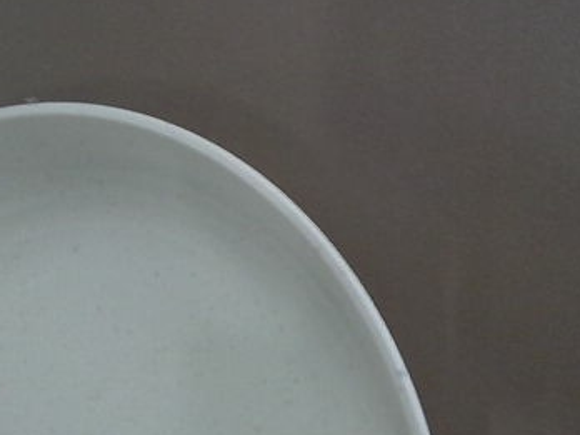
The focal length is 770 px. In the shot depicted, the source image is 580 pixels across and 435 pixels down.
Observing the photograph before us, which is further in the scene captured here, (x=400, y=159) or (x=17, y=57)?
(x=17, y=57)

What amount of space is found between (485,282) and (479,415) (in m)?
0.034

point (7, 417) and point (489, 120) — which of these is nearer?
point (489, 120)

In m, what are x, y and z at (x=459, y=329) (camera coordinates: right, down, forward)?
(0.044, 0.029, 0.203)

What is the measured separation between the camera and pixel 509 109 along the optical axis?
0.658 feet

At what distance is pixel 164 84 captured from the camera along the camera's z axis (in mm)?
245

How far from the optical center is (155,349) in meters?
0.216

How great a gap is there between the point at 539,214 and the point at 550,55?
0.043 m

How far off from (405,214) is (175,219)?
0.205 ft

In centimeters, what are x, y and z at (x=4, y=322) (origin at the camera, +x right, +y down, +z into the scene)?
(-7.9, 2.9, 22.7)

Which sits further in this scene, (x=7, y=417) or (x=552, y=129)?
(x=7, y=417)

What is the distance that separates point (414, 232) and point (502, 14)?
0.065 metres

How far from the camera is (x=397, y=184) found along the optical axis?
212 millimetres

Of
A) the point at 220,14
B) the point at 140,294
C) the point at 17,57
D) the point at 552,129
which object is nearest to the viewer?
the point at 552,129

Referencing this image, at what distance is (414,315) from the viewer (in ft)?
0.680

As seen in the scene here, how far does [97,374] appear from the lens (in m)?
0.220

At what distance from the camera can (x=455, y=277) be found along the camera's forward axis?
204mm

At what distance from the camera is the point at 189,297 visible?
0.213 meters

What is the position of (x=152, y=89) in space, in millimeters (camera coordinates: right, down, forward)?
(-43, -41, 246)

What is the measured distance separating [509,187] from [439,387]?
0.182ft

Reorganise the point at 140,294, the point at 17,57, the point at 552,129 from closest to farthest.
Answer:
the point at 552,129 < the point at 140,294 < the point at 17,57

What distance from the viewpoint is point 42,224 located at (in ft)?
0.724

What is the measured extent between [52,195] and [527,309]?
5.13 inches
